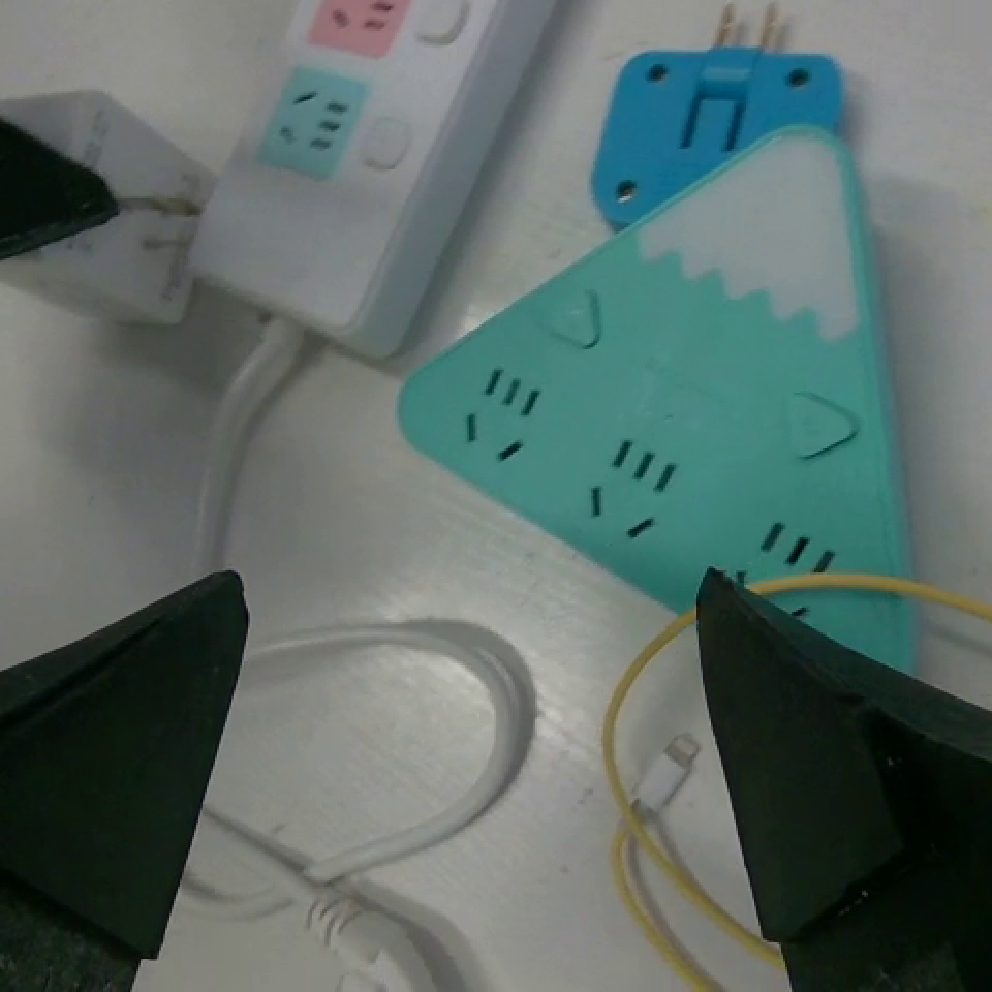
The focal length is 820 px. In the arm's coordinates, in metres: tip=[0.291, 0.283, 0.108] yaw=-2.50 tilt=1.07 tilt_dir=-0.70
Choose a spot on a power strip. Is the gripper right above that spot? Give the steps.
Power strip: pixel (348, 176)
Spot straight below the gripper: (610, 601)
Gap right in the image ≈ -0.073 m
Gap up in the image ≈ 0.133 m
Image right, in the arm's axes = (cos(yaw), sin(yaw)) = (cos(-2.50), sin(-2.50)) = (-0.801, -0.598)
Image up, in the arm's axes = (-sin(yaw), cos(yaw)) = (0.598, -0.801)
Move = gap right * image right + gap up * image up = -0.073 * (-0.801, -0.598) + 0.133 * (0.598, -0.801) = (0.138, -0.063) m
Target = tip + move = (0.291, 0.283) + (0.138, -0.063) = (0.429, 0.220) m
Length of the move = sqrt(0.138^2 + (-0.063)^2) = 0.152 m
Lined up (within 0.02 m)? 0.152 >= 0.02, so no
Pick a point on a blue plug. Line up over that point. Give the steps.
Blue plug: pixel (689, 108)
Spot straight below the gripper: (610, 601)
Gap right in the image ≈ 0.031 m
Gap up in the image ≈ 0.139 m
Image right, in the arm's axes = (cos(yaw), sin(yaw)) = (cos(-2.50), sin(-2.50)) = (-0.801, -0.598)
Image up, in the arm's axes = (-sin(yaw), cos(yaw)) = (0.598, -0.801)
Move = gap right * image right + gap up * image up = 0.031 * (-0.801, -0.598) + 0.139 * (0.598, -0.801) = (0.058, -0.130) m
Target = tip + move = (0.291, 0.283) + (0.058, -0.130) = (0.349, 0.153) m
Length of the move = sqrt(0.058^2 + (-0.130)^2) = 0.142 m
Lined up before moving (within 0.02 m)? 0.142 >= 0.02, so no
